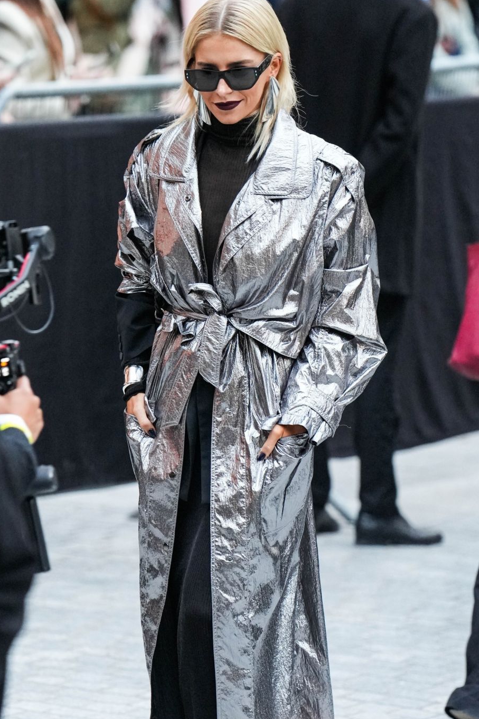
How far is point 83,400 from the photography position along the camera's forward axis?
47.5ft

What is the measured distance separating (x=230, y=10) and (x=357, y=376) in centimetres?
89

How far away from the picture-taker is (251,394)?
7129mm

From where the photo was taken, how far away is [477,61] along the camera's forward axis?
18.1 m

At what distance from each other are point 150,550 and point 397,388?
9.29 metres

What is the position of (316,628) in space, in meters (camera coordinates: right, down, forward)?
(0.18, 0.64, 7.47)

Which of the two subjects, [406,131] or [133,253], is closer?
[133,253]

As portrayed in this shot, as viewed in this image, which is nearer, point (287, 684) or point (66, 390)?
point (287, 684)

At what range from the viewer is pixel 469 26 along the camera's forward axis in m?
21.6

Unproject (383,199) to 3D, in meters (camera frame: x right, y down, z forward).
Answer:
(0.61, -0.68, 13.45)

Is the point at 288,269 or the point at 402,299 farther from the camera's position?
the point at 402,299

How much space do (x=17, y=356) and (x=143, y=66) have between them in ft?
36.3

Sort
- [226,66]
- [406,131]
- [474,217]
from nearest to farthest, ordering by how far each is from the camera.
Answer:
[226,66] < [406,131] < [474,217]

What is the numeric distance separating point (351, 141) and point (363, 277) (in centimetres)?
606

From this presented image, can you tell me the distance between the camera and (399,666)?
10.5 meters

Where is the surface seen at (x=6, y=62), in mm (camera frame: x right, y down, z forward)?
(-1117, -1422, 15117)

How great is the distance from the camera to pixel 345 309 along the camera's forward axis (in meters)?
7.25

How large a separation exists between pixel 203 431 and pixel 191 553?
28 centimetres

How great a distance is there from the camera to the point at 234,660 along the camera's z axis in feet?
23.0

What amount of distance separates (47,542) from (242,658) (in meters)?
6.74

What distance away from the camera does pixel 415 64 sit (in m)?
13.0

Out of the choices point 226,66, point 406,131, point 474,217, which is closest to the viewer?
point 226,66

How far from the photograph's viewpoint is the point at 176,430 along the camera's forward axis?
23.8ft
